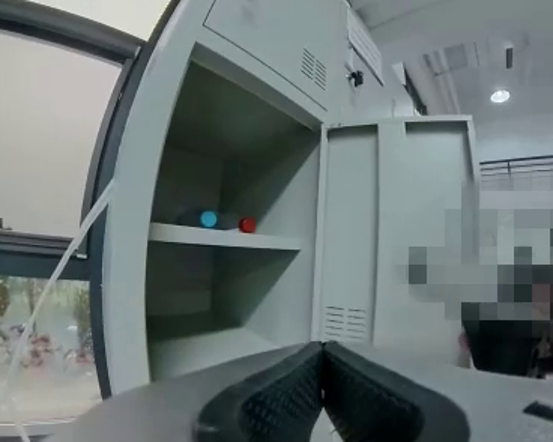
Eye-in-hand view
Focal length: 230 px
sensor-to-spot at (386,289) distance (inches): 12
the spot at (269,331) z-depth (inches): 18
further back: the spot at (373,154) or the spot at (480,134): spot at (480,134)
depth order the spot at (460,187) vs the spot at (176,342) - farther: spot at (176,342)
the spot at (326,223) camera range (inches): 15
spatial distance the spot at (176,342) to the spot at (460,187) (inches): 23
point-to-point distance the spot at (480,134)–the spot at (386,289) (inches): 261
